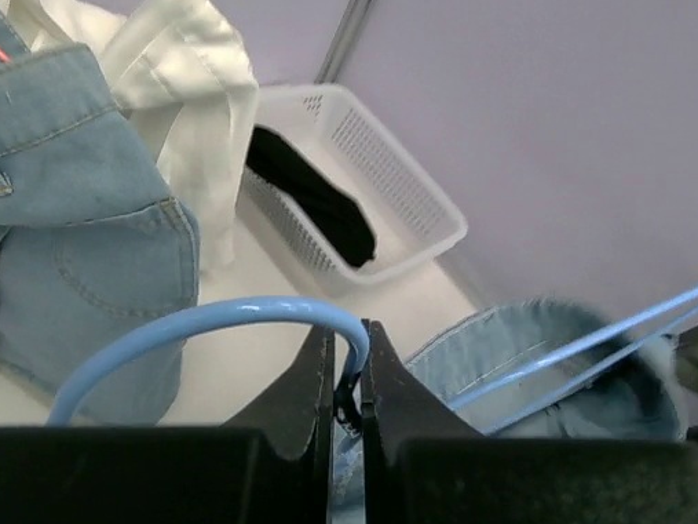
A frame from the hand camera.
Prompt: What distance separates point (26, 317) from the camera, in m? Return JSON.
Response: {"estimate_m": 0.45}

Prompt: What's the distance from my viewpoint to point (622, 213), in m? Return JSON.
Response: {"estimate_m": 0.75}

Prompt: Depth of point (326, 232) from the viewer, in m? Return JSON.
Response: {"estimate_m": 0.74}

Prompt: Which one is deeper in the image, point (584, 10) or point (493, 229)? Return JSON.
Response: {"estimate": "point (493, 229)"}

